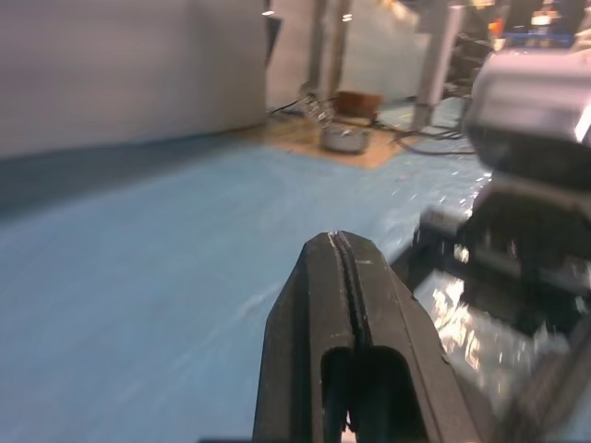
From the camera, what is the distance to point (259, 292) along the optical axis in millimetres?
270

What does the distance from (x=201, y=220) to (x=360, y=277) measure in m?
0.318

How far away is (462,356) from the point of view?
227 mm

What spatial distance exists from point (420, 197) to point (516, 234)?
34.6 centimetres

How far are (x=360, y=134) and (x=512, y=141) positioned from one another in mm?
562

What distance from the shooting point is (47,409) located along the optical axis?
0.171m

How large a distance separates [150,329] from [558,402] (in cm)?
20.6

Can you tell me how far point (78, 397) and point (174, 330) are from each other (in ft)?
0.201

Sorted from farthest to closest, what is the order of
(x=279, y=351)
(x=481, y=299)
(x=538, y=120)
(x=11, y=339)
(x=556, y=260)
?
(x=11, y=339)
(x=481, y=299)
(x=556, y=260)
(x=538, y=120)
(x=279, y=351)

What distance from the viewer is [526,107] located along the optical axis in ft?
0.367

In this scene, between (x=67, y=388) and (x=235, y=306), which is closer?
(x=67, y=388)

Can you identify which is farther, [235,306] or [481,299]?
[235,306]

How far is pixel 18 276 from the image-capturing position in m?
0.264

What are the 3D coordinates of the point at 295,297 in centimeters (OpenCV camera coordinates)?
(0.0, 1.5, 7.3)

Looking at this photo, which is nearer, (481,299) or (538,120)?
(538,120)

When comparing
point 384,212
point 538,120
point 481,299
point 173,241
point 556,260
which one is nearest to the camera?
point 538,120

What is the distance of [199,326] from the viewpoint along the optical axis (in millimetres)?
231

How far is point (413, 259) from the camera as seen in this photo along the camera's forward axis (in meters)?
0.176

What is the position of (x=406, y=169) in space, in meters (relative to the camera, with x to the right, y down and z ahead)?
(0.182, -0.090, 0.603)

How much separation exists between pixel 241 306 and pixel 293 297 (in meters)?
0.188

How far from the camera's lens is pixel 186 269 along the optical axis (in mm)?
287

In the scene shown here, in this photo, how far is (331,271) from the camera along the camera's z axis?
0.253 ft

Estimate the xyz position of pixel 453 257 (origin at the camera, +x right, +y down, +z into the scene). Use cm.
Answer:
(7.2, 1.6, 16.6)
